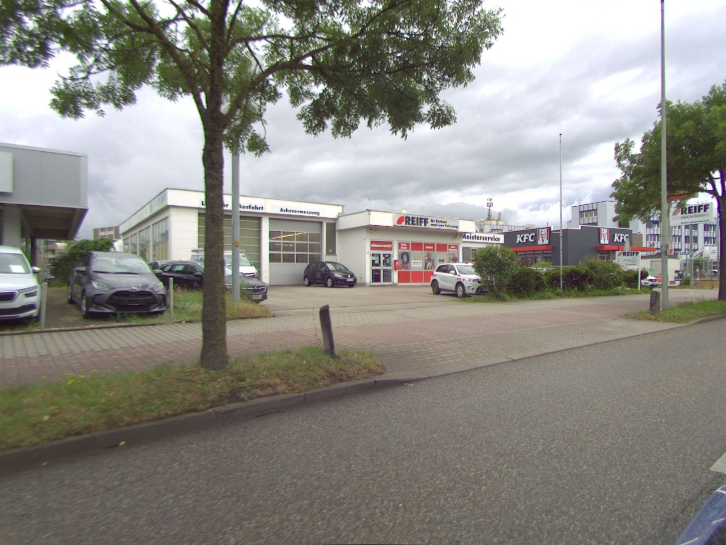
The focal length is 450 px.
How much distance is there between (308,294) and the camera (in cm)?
2117

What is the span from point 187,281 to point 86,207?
366cm

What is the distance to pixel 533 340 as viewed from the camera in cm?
895

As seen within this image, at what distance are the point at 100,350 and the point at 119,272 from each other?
164 inches

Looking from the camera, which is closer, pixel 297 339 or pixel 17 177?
pixel 297 339

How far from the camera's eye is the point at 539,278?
21039mm

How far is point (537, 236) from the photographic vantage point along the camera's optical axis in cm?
5551

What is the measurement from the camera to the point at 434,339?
28.3 ft

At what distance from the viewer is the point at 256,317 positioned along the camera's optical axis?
1159cm

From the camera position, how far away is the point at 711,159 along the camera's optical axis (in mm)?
15854

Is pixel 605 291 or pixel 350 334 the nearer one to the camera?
pixel 350 334

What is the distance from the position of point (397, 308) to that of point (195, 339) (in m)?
7.71

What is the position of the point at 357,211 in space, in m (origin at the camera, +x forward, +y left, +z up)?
(29.23, 0.33, 3.79)

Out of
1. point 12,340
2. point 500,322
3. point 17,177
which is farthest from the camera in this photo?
point 17,177

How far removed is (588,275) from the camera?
23.8 meters

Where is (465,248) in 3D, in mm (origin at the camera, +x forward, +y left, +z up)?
(42470, -9711, 2217)

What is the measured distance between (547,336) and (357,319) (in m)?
4.50

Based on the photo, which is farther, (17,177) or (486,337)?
(17,177)

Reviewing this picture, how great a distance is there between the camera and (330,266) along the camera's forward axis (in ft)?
93.4

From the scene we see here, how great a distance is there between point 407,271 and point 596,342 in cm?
2207

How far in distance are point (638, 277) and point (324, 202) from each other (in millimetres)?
20539

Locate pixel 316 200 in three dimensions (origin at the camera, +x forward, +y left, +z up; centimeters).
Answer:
(3031, 311, 462)

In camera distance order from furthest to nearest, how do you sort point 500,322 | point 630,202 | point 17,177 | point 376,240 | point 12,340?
point 376,240 > point 630,202 > point 17,177 > point 500,322 > point 12,340
